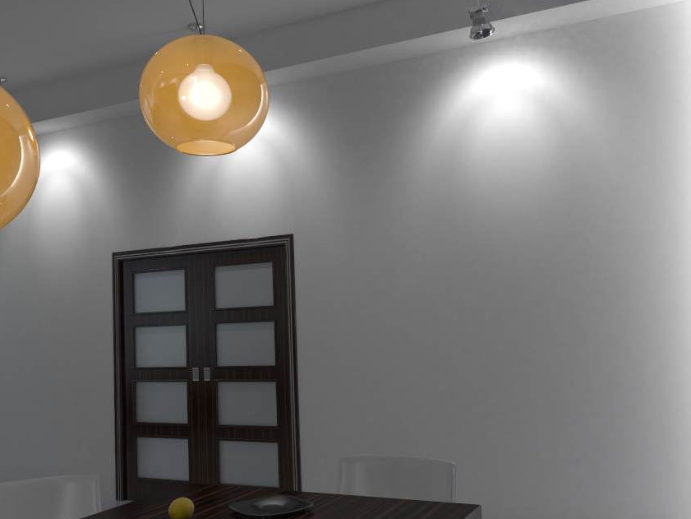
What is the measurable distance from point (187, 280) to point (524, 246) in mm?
2679

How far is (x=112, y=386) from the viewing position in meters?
6.06

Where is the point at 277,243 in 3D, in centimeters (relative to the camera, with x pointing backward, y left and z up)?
(-545, 51, 12)

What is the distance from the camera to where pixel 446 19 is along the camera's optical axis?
4686mm

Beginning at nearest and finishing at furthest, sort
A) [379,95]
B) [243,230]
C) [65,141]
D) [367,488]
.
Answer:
[367,488]
[379,95]
[243,230]
[65,141]

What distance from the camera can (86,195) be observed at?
6.32m

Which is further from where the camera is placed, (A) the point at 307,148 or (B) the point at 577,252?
(A) the point at 307,148

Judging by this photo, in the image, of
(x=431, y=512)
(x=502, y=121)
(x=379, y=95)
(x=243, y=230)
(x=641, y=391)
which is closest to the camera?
(x=431, y=512)

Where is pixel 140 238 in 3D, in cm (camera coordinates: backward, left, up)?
(-603, 171, 17)

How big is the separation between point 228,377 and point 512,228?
7.96ft

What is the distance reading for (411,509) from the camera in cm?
222

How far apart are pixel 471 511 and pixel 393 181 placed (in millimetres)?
3191

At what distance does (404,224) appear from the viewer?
5033 millimetres

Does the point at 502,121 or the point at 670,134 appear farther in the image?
the point at 502,121

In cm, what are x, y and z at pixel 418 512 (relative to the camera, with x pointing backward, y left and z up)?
(-218, -22, -76)

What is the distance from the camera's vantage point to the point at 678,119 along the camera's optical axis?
171 inches

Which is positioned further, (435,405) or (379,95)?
(379,95)

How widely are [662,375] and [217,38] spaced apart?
3429 millimetres

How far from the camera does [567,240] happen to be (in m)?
4.56

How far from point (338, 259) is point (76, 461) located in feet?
9.84

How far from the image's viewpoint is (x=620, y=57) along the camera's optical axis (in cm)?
450

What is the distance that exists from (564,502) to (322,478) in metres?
1.67

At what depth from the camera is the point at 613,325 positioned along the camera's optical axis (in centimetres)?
440
